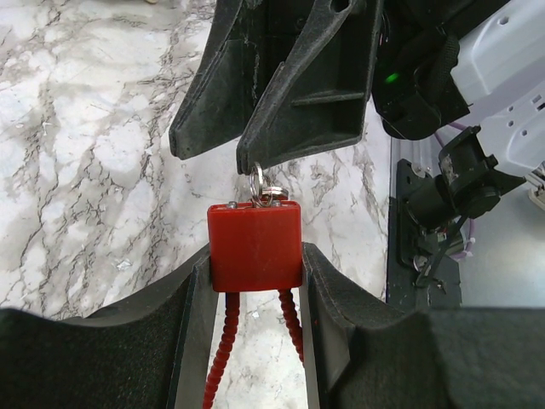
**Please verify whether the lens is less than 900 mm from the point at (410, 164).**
yes

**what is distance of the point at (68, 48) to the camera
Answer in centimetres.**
35.2 cm

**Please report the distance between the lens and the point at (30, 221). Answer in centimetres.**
25.9 cm

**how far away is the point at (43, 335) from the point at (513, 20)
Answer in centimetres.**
30.4 cm

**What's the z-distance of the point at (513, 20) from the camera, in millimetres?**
227 mm

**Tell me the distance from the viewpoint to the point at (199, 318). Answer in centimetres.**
10.3 cm

